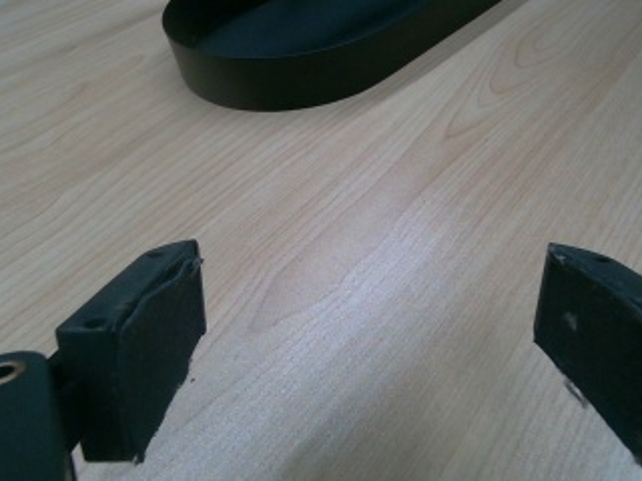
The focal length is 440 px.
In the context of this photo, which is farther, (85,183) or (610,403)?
(85,183)

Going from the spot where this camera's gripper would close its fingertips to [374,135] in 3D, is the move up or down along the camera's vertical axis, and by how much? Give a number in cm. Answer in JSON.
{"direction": "up", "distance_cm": 5.8}

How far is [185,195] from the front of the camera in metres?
0.20

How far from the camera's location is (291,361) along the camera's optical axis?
0.14 meters

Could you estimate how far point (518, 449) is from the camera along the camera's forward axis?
0.384 feet

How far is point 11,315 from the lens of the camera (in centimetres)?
16.6

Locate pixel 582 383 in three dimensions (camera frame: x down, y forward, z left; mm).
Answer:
(27, 81, -49)

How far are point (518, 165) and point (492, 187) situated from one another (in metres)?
0.02

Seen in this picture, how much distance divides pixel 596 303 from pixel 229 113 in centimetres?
21.0

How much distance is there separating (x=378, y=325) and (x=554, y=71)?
182 mm

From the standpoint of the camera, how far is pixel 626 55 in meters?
0.23

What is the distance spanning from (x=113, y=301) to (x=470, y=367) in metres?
0.11

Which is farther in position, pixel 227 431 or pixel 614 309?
pixel 227 431

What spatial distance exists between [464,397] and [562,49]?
217mm

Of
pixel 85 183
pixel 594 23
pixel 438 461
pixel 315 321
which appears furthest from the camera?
pixel 594 23

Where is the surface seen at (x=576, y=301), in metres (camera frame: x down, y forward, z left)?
(0.011, 0.080, -0.048)

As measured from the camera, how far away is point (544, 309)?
91 mm

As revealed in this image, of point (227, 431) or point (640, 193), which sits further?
point (640, 193)

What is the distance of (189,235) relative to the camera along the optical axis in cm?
18.4

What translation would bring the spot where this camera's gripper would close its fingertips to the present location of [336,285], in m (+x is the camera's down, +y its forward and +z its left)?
(0.010, 0.047, 0.006)

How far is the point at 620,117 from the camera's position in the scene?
0.20 metres

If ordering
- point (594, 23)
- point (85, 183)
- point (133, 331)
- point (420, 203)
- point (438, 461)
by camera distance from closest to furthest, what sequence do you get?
point (133, 331) < point (438, 461) < point (420, 203) < point (85, 183) < point (594, 23)

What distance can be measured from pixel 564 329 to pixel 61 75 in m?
0.34

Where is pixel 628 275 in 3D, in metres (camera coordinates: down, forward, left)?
(0.006, 0.075, -0.054)

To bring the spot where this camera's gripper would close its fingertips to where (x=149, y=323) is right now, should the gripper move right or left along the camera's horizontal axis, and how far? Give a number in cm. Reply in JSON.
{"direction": "left", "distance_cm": 4.0}

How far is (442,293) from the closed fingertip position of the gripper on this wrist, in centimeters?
5.1

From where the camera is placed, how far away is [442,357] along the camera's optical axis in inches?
5.38
